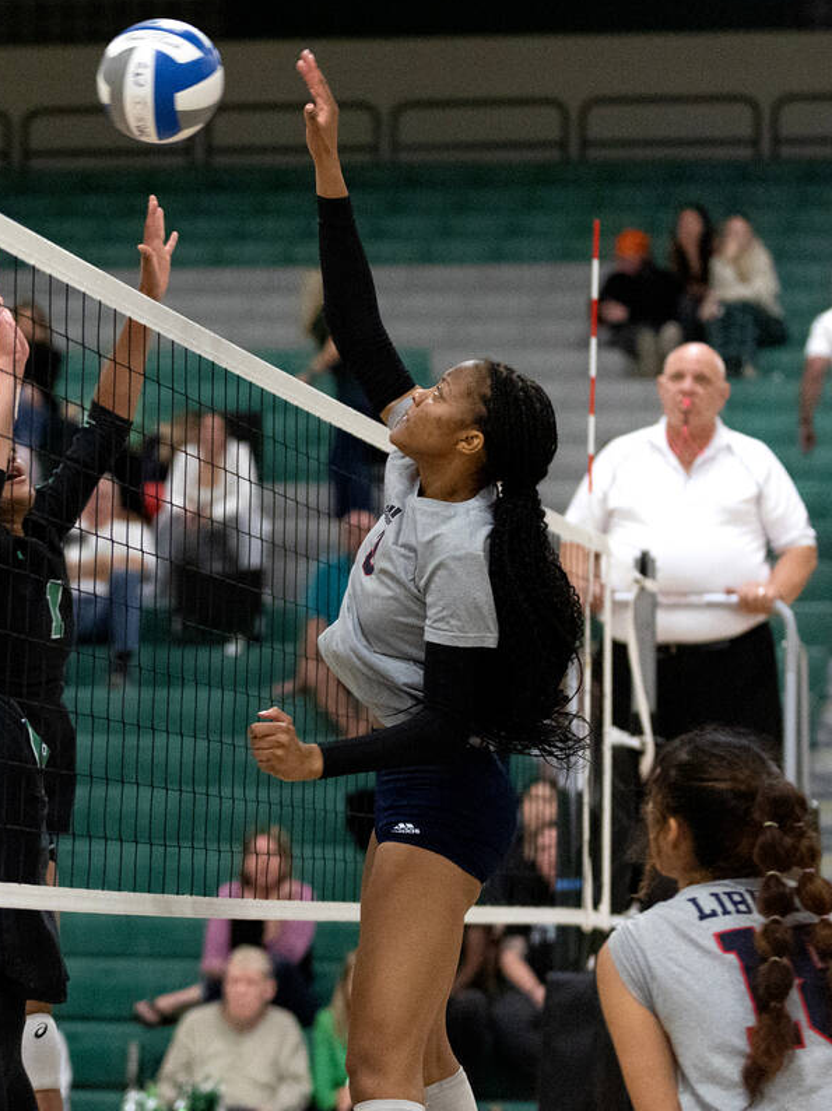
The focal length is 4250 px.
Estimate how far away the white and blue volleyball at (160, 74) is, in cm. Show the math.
Edge pixels: (96, 81), (224, 81)
Real size ~ 30.1 cm
Size in the image = 224 - 96 = 128 px
Depth = focal length * real size / size in the image = 4250 * 30.1 / 128 = 999.4 cm
